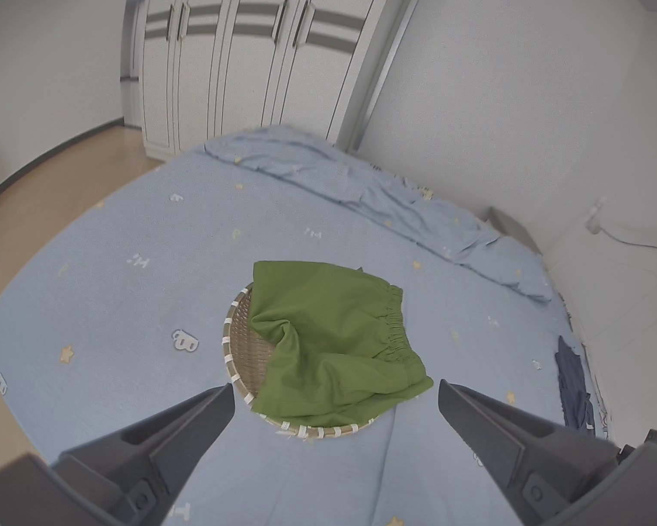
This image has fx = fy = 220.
Which of point x=174, y=287 and point x=408, y=360 is the camera farther from? Point x=174, y=287 is the more distant one.
Which of point x=515, y=200 and point x=411, y=476 is the camera farther from? Point x=515, y=200 is the more distant one.
Which of point x=279, y=367 and point x=233, y=281 is the camera farther from? Point x=233, y=281 is the more distant one.
Depth reading at point x=284, y=406 in millimetres? About 225 mm.
